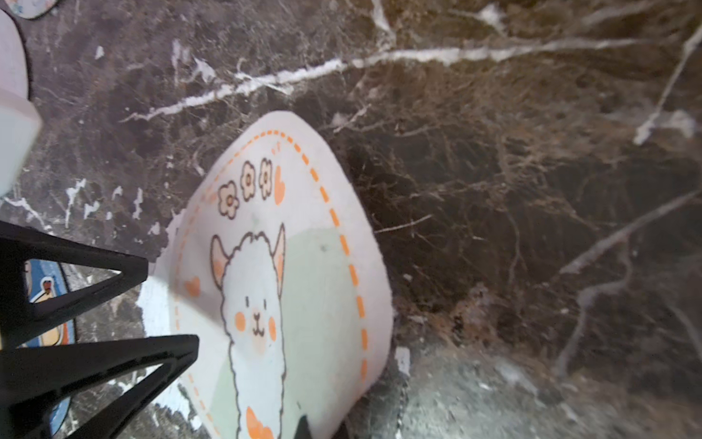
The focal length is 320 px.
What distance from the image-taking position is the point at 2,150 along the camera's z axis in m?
0.089

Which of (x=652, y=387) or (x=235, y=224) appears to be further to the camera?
(x=235, y=224)

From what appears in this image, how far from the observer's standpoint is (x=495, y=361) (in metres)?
0.134

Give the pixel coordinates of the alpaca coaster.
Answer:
[298, 277]

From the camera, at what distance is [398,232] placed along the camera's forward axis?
14.6 centimetres

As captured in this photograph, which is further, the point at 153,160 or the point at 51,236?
the point at 153,160

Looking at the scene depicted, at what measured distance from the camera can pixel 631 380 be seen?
120 millimetres

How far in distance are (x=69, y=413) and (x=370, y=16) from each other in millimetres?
345

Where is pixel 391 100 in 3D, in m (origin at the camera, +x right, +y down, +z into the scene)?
(0.018, -0.050, 0.147)

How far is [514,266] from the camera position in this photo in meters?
0.132

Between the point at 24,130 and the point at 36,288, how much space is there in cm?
24.4

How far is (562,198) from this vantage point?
126 mm

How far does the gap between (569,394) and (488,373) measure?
26 mm

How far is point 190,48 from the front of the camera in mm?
189

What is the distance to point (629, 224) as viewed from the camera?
4.73 inches

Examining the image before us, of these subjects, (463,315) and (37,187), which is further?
(37,187)

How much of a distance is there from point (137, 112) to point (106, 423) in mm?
176

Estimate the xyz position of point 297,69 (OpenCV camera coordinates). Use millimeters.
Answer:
(-28, -72, 163)
